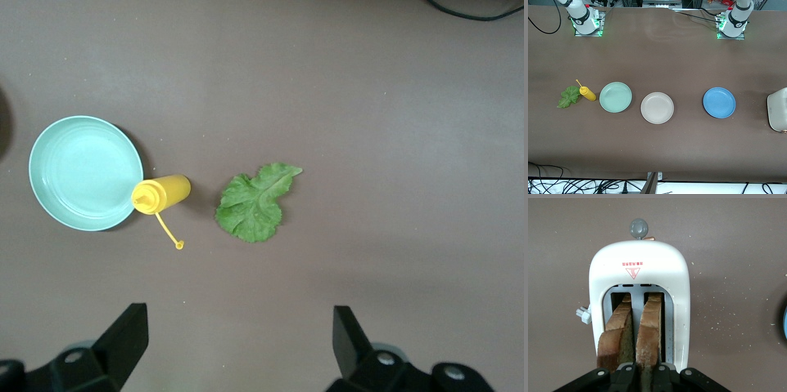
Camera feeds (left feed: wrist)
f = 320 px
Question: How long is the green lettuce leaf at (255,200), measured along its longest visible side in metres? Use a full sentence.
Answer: Measured end to end, the green lettuce leaf at (255,200) is approximately 0.141 m.

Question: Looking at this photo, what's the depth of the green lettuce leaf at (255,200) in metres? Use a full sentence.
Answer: The camera sees the green lettuce leaf at (255,200) at a depth of 0.551 m.

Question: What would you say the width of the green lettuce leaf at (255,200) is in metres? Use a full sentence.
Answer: For the green lettuce leaf at (255,200), the width is 0.098 m.

